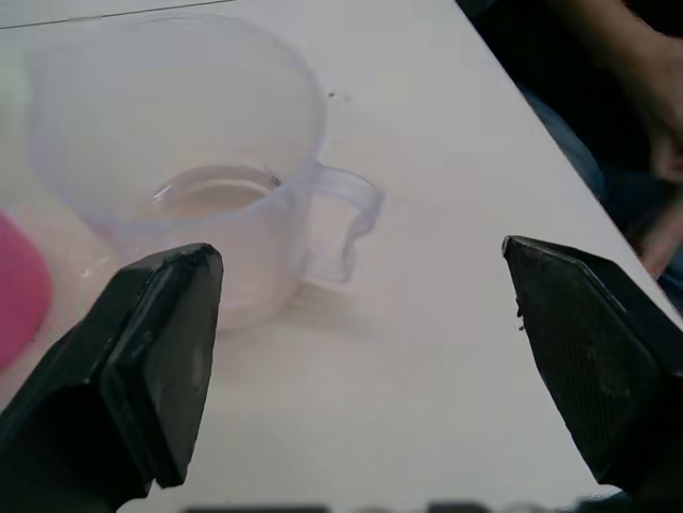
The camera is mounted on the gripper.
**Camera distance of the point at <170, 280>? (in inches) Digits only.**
2.7

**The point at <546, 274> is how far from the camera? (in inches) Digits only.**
3.2

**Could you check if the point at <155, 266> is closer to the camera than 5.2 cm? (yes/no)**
No.

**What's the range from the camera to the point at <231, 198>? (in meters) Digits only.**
0.206

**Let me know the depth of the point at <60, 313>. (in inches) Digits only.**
6.9

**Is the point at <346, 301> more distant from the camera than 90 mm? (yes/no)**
Yes.

